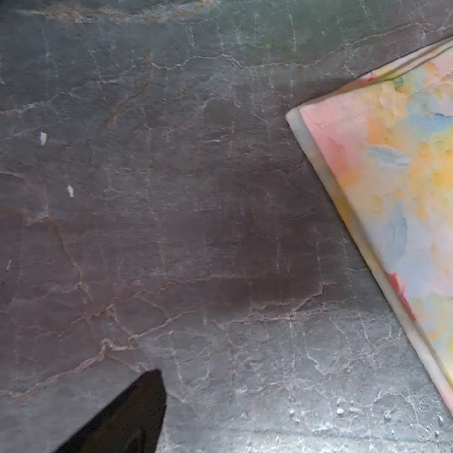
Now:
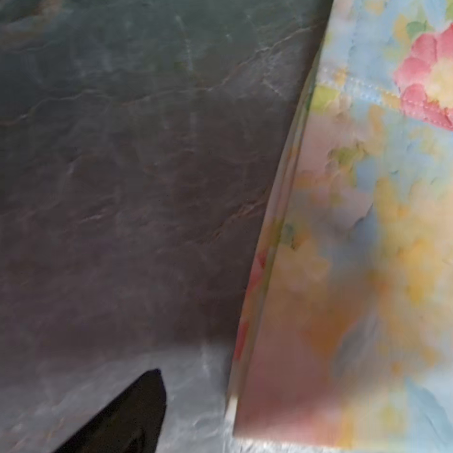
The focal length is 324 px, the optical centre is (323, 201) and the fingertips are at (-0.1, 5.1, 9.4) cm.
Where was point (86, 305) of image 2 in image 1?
[199, 201]
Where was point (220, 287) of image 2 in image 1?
[296, 205]
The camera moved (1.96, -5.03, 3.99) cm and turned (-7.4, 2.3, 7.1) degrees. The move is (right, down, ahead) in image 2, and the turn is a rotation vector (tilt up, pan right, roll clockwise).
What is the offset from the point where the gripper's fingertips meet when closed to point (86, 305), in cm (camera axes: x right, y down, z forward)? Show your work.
In image 1: (199, 201)
Lens distortion: small
With the camera's turn undone = (199, 201) rotated by (7.4, -2.3, -7.1) degrees = (182, 175)
Shift in y = 175 − 305 = -130 px
Pixels from centre = 175 − 201 = -26 px
Depth = (focal length × move down − pixels from centre × move ahead) ÷ shift = (324 × (-5.03) − (-26) × 3.99) ÷ (-130) = (-1629.72 − (-103.74)) ÷ (-130) = -1525.98 ÷ (-130) = 11.7 cm
Right of the camera ≈ -8.6 cm
Down from the camera ≈ 3.5 cm
Offset = (right, down, depth) − fingertips = (-8.6, 3.5, 11.7) − (-0.1, 5.1, 9.4) = (-8.5, -1.6, 2.3) cm
Between the fingers? no
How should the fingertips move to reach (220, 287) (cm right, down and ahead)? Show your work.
In image 1: (296, 205)
Lens distortion: small
With the camera's turn undone = (296, 205) rotated by (7.4, -2.3, -7.1) degrees = (281, 167)
Shift in y = 167 − 287 = -120 px
Pixels from centre = 167 − 201 = -34 px
Depth = (focal length × move down − pixels from centre × move ahead) ÷ shift = (324 × (-5.03) − (-34) × 3.99) ÷ (-120) = (-1629.72 − (-135.66)) ÷ (-120) = -1494.06 ÷ (-120) = 12.5 cm
Right of the camera ≈ -4.0 cm
Down from the camera ≈ 3.1 cm
Offset = (right, down, depth) − fingertips = (-4.0, 3.1, 12.5) − (-0.1, 5.1, 9.4) = (-3.9, -2.0, 3.1) cm
Between the fingers? no
